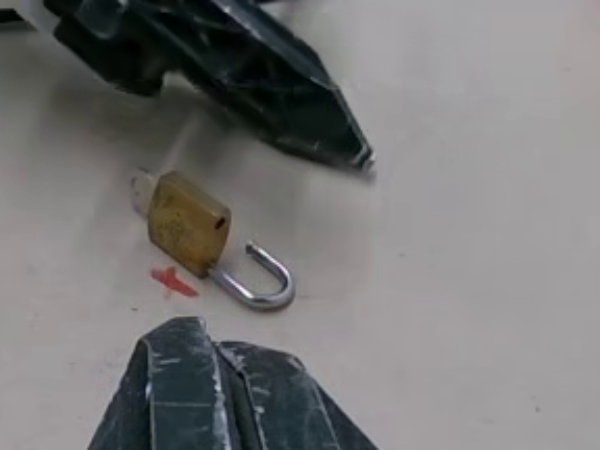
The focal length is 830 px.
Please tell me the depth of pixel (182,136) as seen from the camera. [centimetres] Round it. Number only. 28
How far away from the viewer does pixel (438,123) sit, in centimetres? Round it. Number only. 31
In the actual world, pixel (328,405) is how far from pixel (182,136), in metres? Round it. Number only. 0.22
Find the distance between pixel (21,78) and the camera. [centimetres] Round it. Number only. 29
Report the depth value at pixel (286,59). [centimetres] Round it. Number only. 25
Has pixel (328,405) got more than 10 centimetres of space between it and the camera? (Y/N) N.
